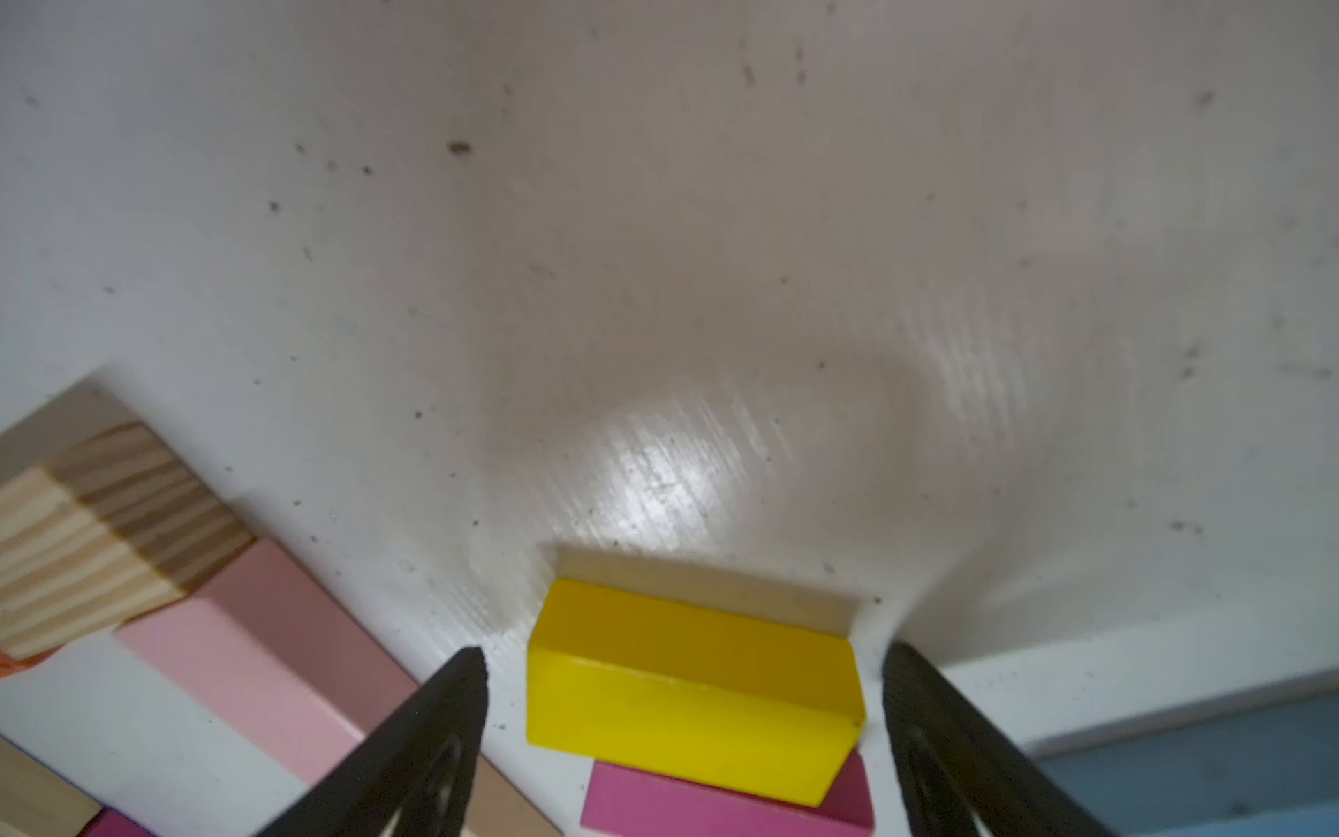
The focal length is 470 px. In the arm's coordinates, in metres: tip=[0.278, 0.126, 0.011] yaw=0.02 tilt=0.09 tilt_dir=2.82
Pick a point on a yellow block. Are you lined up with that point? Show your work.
Yellow block: at (704, 695)
Spot straight below the gripper: (681, 679)
Error right in the picture ≈ 0.005 m
Error up in the picture ≈ 0.007 m (measured in the arm's xy plane; from this camera angle, the point appears below the landing spot)
Picture right, in the arm's axes = (cos(yaw), sin(yaw)) = (cos(0.02), sin(0.02)) = (1.000, 0.020)
Picture up, in the arm's axes = (-sin(yaw), cos(yaw)) = (-0.020, 1.000)
Move = error right * picture right + error up * picture up = 0.005 * (1.000, 0.020) + 0.007 * (-0.020, 1.000) = (0.005, 0.007) m
Target = tip + move = (0.278, 0.126) + (0.005, 0.007) = (0.283, 0.133) m
Distance to move = sqrt(0.005^2 + 0.007^2) = 0.009 m
Lined up (within 0.02 m)? 0.009 < 0.02, so yes
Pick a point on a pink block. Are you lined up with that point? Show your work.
Pink block: at (267, 652)
Spot straight below the gripper: (681, 679)
Error right in the picture ≈ -0.083 m
Error up in the picture ≈ 0.005 m
Picture right, in the arm's axes = (cos(yaw), sin(yaw)) = (cos(0.02), sin(0.02)) = (1.000, 0.020)
Picture up, in the arm's axes = (-sin(yaw), cos(yaw)) = (-0.020, 1.000)
Move = error right * picture right + error up * picture up = -0.083 * (1.000, 0.020) + 0.005 * (-0.020, 1.000) = (-0.083, 0.003) m
Target = tip + move = (0.278, 0.126) + (-0.083, 0.003) = (0.195, 0.129) m
Distance to move = sqrt((-0.083)^2 + 0.003^2) = 0.083 m
Lined up (within 0.02 m)? 0.083 >= 0.02, so no
